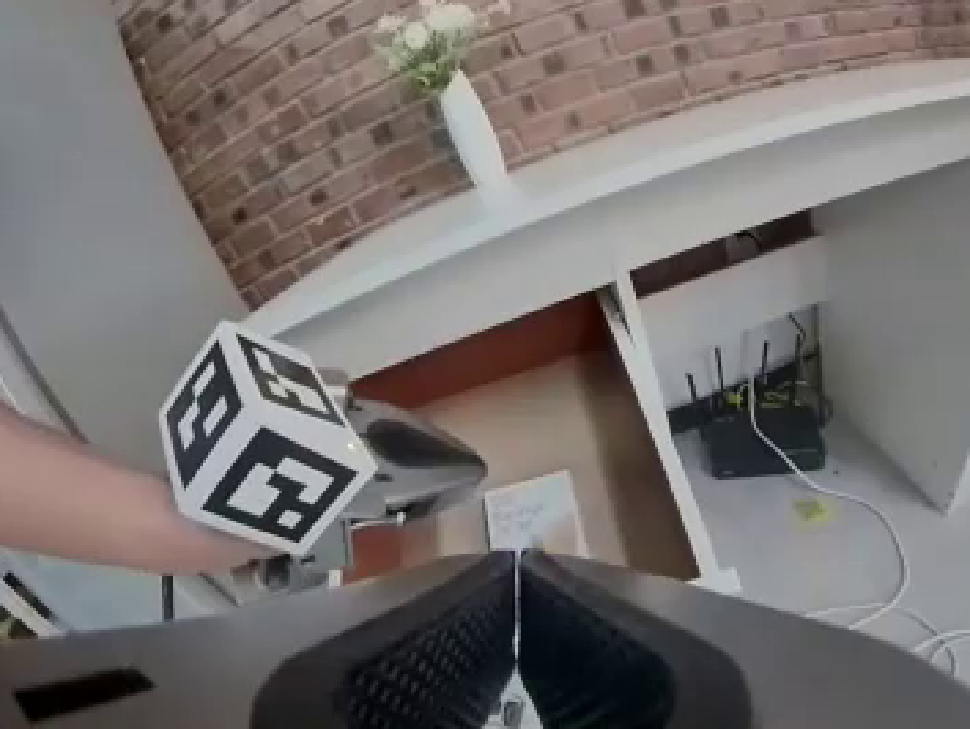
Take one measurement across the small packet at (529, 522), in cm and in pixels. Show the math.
Actual span ≈ 9.1 cm
Opposite edges: (486, 532), (579, 511)
Span in the image = √((579 − 486)² + (532 − 511)²) = 95 px
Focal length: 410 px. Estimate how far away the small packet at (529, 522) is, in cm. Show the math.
Distance from the camera = focal length × actual span ÷ span in the image = 410 × 9.1 ÷ 95 = 39.3 cm
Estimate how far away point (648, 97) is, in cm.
72.9
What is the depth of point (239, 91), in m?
0.655
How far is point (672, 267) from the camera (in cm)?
84.5
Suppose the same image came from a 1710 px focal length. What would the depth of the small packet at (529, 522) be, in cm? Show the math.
Distance from the camera = focal length × actual span ÷ span in the image = 1710 × 9.1 ÷ 95 = 163.8 cm
